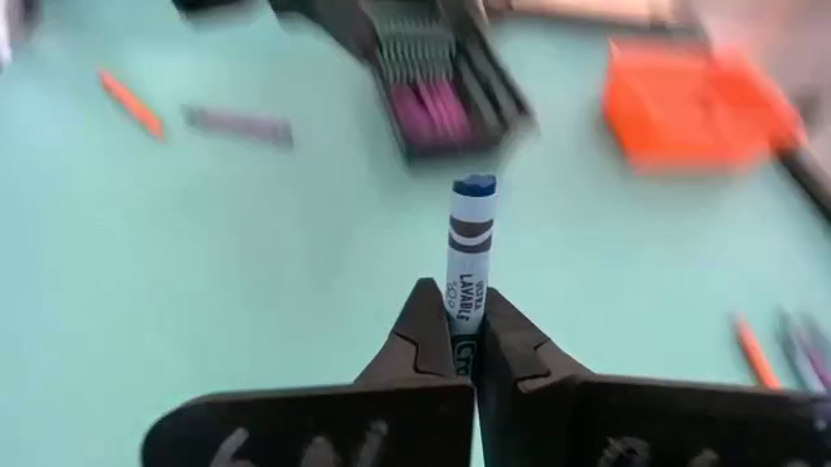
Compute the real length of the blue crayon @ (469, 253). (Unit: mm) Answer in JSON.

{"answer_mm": 39}

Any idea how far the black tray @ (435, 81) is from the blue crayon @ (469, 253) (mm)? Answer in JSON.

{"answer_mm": 371}

